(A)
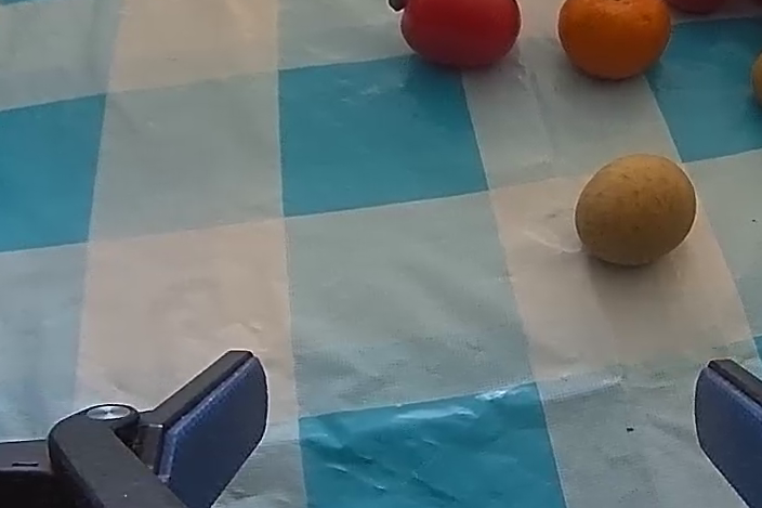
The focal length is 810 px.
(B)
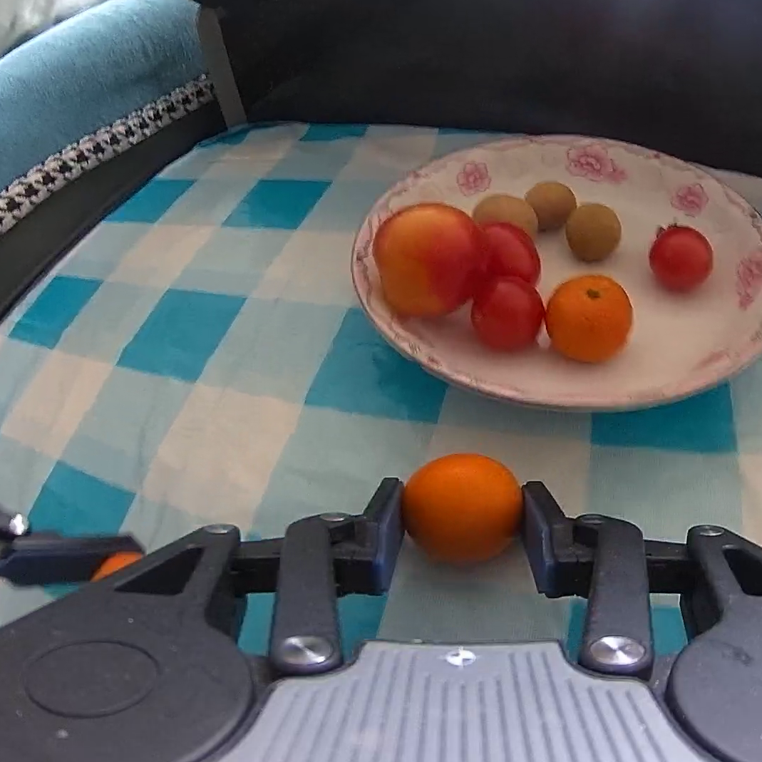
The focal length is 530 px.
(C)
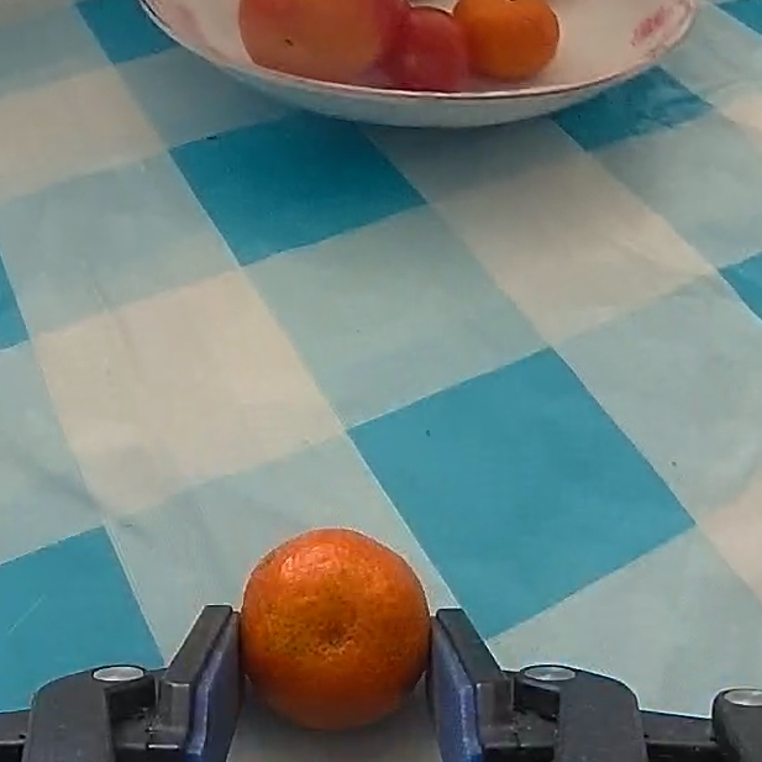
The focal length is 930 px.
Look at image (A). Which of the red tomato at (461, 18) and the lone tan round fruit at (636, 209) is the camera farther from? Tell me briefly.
Farther: the red tomato
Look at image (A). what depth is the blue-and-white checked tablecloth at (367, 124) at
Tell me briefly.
23.1 cm or so.
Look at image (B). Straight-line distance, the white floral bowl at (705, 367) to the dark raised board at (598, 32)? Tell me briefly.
I get 21.4 cm.
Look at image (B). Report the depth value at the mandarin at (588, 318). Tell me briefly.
Depth: 18.1 cm.
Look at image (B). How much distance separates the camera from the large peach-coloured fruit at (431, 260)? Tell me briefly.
Estimated at 17.8 cm.
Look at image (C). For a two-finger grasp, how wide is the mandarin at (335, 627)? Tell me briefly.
It measures about 2.9 cm.
